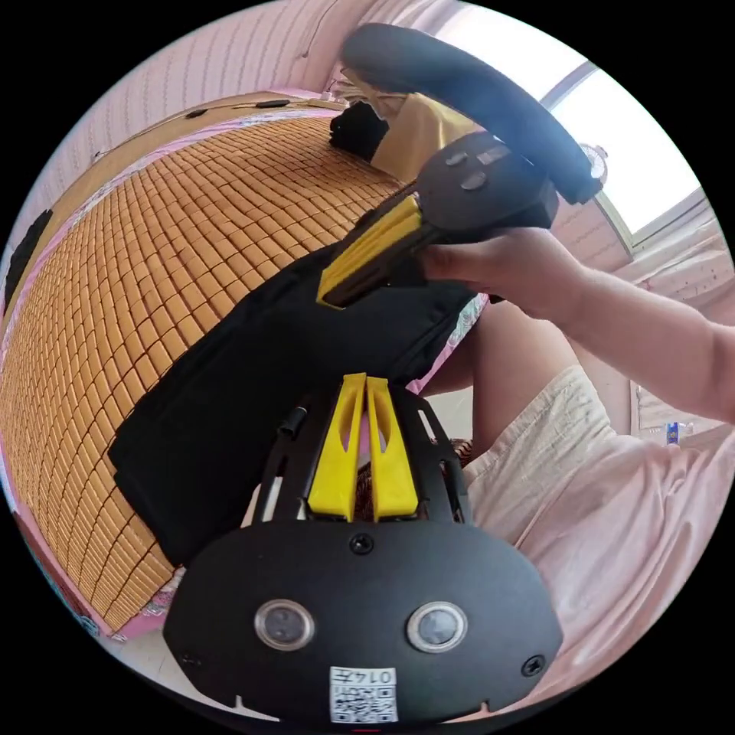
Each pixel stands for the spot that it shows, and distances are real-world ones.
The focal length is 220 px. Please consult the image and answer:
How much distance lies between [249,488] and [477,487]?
0.905 ft

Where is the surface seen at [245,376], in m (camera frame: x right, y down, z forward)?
(-0.130, 0.002, 0.204)

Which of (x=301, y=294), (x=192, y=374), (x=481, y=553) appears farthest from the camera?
(x=301, y=294)

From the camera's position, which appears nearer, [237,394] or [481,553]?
[481,553]

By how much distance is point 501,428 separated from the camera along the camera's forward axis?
0.902ft

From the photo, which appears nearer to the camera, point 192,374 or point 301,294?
point 192,374

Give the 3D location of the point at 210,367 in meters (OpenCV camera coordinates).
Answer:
(-0.170, -0.007, 0.194)

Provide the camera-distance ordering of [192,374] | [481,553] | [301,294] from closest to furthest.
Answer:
[481,553], [192,374], [301,294]

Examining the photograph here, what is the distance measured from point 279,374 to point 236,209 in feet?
1.04

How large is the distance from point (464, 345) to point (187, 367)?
0.47 meters

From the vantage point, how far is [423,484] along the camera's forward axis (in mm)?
66

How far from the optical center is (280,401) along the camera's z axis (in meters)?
0.21

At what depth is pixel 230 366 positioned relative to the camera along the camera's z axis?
20.1 centimetres

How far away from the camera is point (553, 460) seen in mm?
187

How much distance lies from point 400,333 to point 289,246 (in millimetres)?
208

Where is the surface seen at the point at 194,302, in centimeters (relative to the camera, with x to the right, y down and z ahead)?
(-22.7, -9.2, 21.4)

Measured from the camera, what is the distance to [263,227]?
10.49 inches

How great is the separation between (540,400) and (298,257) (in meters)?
0.39

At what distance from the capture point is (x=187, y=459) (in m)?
0.16

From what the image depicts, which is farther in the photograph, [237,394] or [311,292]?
[311,292]

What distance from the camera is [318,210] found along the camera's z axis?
301 mm

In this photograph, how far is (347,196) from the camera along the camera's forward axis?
0.33m

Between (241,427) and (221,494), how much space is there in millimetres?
76
